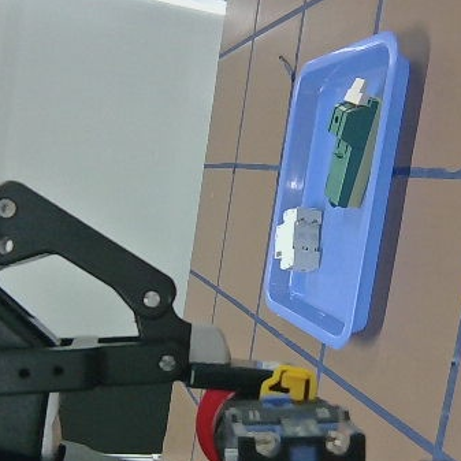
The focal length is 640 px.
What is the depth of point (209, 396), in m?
0.21
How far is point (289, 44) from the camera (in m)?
0.98
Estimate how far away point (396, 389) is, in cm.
61.3
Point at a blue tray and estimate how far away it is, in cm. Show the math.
Position in the image: (327, 301)
Endpoints: (309, 332), (357, 42)
Size in pixels = √((357 - 309)² + (332 - 42)²) = 294 px
True size ≈ 33.2 cm
Depth = focal length × true size / size in pixels = 640 × 33.2 / 294 = 72.3 cm
